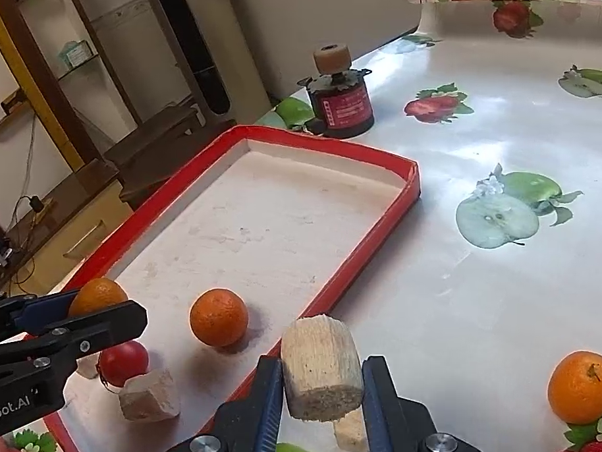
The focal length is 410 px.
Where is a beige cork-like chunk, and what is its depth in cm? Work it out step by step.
Location: (321, 362)
Edge pixels: (314, 317), (329, 421)
Apparent span = sqrt((329 - 314)^2 + (421 - 317)^2) = 105 px
True span: about 3.3 cm
Depth = focal length * true span / apparent span = 410 * 3.3 / 105 = 12.9 cm
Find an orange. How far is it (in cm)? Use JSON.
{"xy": [580, 391], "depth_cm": 14.6}
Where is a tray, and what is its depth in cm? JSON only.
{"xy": [273, 216], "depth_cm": 32.0}
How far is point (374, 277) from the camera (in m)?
0.260
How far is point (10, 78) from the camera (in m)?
1.367
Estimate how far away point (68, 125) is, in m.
1.640
